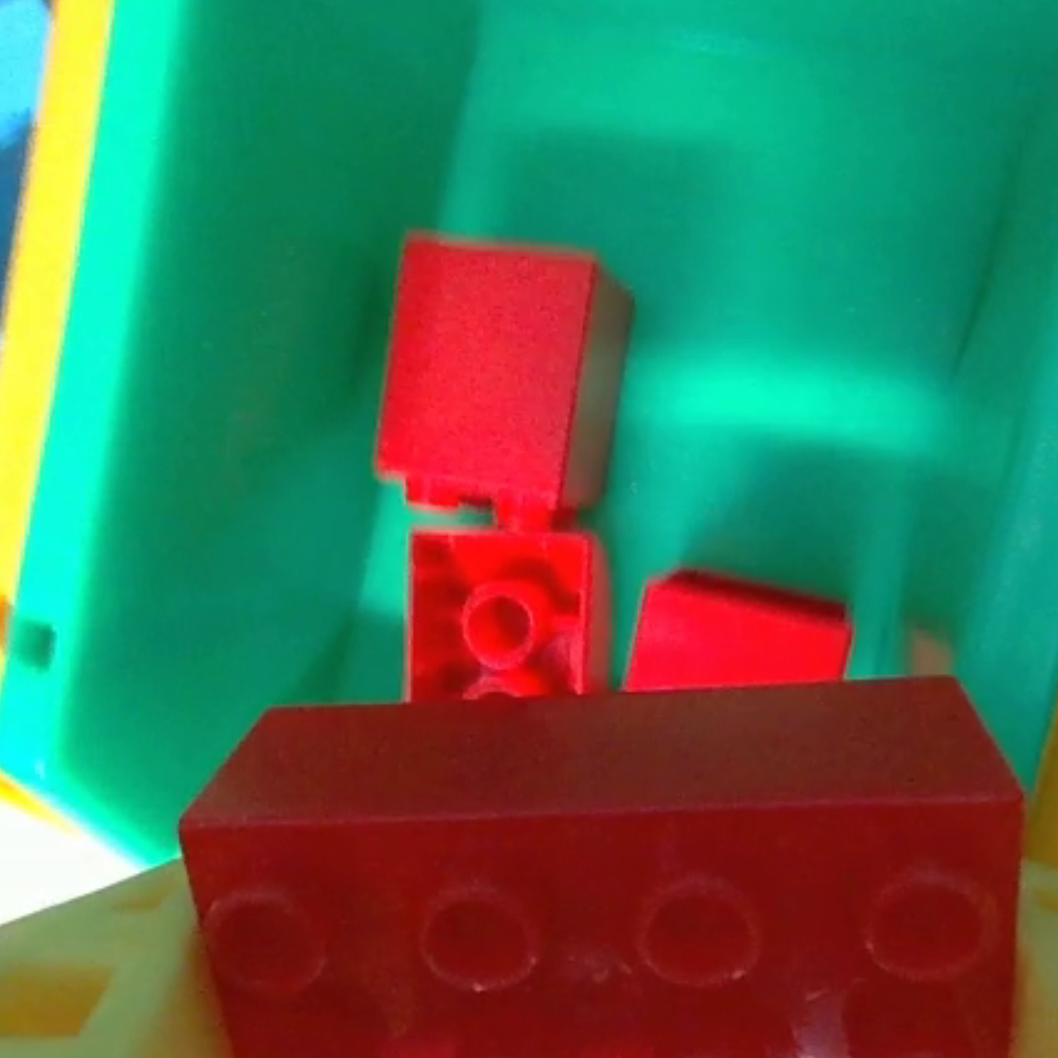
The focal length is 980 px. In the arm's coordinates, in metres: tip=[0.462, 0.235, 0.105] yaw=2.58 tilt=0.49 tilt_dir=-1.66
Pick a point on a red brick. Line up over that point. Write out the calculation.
Red brick: at (603, 894)
Where the gripper would land: (615, 907)
Error right in the picture ≈ 0.005 m
Error up in the picture ≈ 0.010 m
Picture right, in the arm's axes = (cos(yaw), sin(yaw)) = (cos(2.58), sin(2.58)) = (-0.846, 0.533)
Picture up, in the arm's axes = (-sin(yaw), cos(yaw)) = (-0.533, -0.846)
Move = error right × picture right + error up × picture up = 0.005 × (-0.846, 0.533) + 0.010 × (-0.533, -0.846) = (-0.010, -0.006) m
New position = tip + move = (0.462, 0.235) + (-0.010, -0.006) = (0.452, 0.229) m
Distance to move = √((-0.010)² + (-0.006)²) = 0.012 m
Already lined up (within 0.02 m)? 0.012 < 0.02, so yes
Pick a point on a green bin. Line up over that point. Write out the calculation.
Green bin: at (797, 237)
Where the gripper would land: (615, 907)
Error right in the picture ≈ 0.014 m
Error up in the picture ≈ 0.086 m
Picture right, in the arm's axes = (cos(yaw), sin(yaw)) = (cos(2.58), sin(2.58)) = (-0.846, 0.533)
Picture up, in the arm's axes = (-sin(yaw), cos(yaw)) = (-0.533, -0.846)
Move = error right × picture right + error up × picture up = 0.014 × (-0.846, 0.533) + 0.086 × (-0.533, -0.846) = (-0.058, -0.065) m
New position = tip + move = (0.462, 0.235) + (-0.058, -0.065) = (0.404, 0.170) m
Distance to move = √((-0.058)² + (-0.065)²) = 0.087 m
Already lined up (within 0.02 m)? 0.087 ≥ 0.02, so no
